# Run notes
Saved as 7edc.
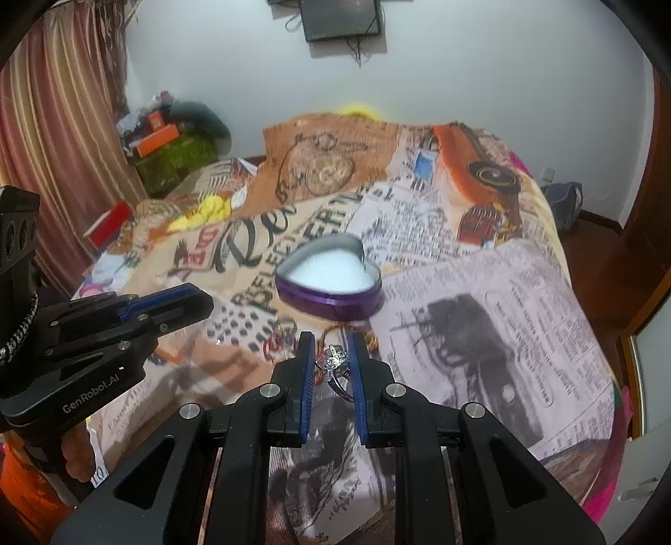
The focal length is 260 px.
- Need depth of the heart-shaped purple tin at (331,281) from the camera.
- 245 mm
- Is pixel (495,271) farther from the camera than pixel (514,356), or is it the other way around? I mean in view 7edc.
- pixel (495,271)
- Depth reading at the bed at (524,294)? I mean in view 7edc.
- 213 mm
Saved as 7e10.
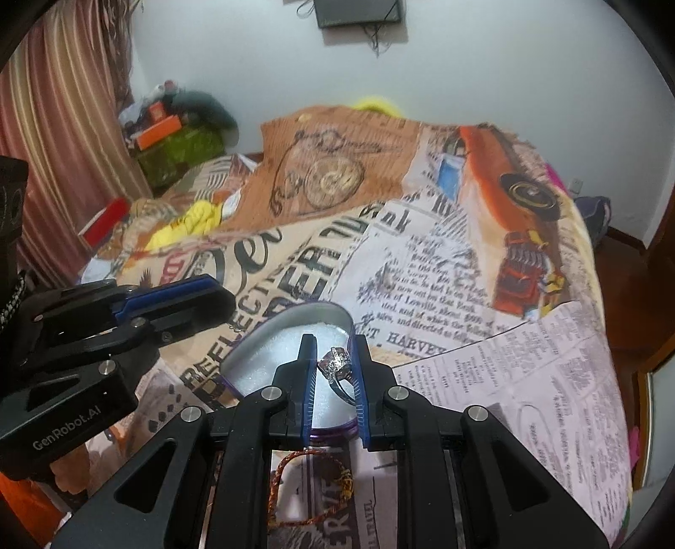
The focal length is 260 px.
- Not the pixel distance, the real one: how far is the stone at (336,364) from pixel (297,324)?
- 81 mm
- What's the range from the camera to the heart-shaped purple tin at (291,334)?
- 191 mm
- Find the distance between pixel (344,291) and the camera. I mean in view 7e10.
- 243 mm
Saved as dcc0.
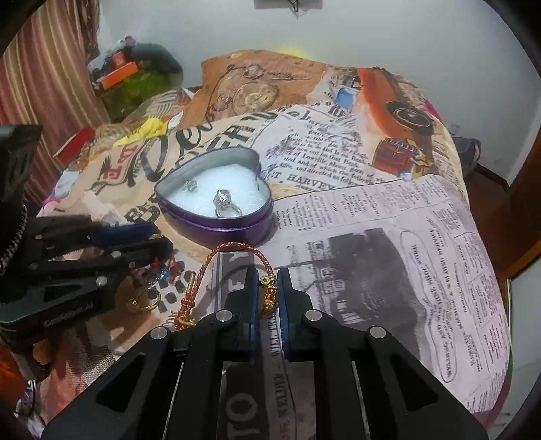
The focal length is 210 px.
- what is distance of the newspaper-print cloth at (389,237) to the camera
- 150 mm
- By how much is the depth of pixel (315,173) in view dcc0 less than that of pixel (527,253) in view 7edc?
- 51 mm
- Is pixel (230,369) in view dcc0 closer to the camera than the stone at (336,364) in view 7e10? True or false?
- true
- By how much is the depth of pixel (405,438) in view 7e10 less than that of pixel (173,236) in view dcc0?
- 106 mm
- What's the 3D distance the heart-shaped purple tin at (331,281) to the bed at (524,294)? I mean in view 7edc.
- 206 mm
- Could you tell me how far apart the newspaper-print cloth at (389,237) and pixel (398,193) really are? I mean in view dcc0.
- 66 mm
